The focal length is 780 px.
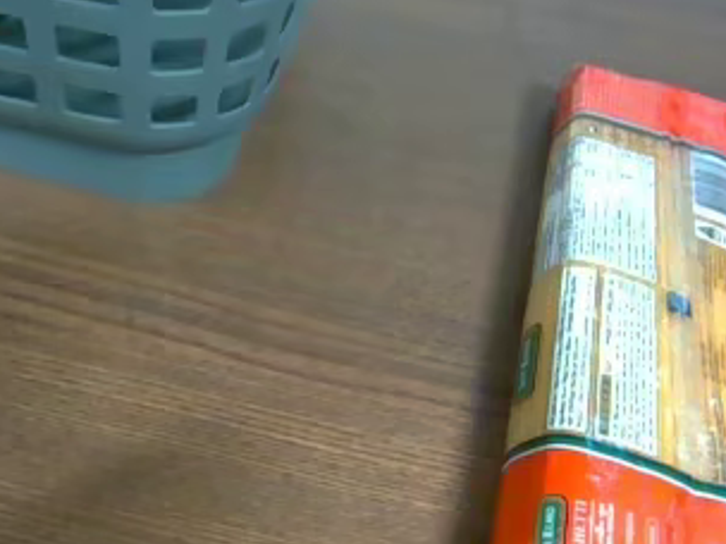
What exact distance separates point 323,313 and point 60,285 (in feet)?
0.323

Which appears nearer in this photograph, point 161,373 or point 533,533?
point 533,533

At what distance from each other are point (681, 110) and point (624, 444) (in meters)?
0.202

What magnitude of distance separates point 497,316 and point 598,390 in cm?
6.8

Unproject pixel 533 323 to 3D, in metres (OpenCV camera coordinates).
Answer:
(0.058, 0.019, 0.284)

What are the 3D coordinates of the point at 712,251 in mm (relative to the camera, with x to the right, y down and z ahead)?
(129, -7, 316)

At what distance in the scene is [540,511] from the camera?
0.713 feet

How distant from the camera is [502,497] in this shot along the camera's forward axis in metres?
0.233

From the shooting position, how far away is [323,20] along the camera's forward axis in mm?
446

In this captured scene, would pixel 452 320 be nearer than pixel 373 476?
No

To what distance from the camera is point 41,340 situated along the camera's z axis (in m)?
0.254

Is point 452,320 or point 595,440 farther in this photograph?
point 452,320

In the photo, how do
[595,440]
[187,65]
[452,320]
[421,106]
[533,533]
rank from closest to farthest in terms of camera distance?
1. [533,533]
2. [595,440]
3. [187,65]
4. [452,320]
5. [421,106]

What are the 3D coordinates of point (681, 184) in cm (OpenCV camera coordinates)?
(12.6, -3.4, 34.1)

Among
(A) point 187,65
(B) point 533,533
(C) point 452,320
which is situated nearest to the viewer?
(B) point 533,533

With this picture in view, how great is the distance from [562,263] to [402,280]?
0.194ft

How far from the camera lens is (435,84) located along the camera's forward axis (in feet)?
1.381

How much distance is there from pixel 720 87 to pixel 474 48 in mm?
139

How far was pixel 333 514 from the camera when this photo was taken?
235mm

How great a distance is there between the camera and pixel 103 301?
27.3 centimetres

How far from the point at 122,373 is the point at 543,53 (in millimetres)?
318

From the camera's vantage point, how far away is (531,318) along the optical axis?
11.35 inches

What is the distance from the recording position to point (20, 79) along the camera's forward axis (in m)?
0.260
